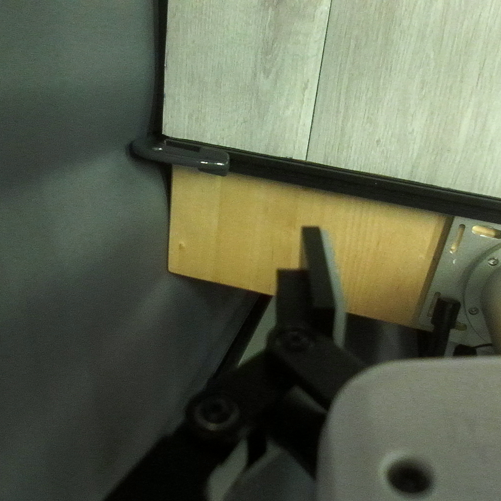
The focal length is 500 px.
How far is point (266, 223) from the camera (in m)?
0.540
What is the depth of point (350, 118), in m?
0.479
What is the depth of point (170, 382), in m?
0.639
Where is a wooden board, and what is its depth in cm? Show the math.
Position in the image: (240, 215)
Edge pixels: (171, 213), (430, 271)
Span in the image = √((430 − 171)² + (271 − 213)²) = 265 px
True span ≈ 28.8 cm
Depth = focal length × true span ÷ span in the image = 500 × 28.8 ÷ 265 = 54.3 cm
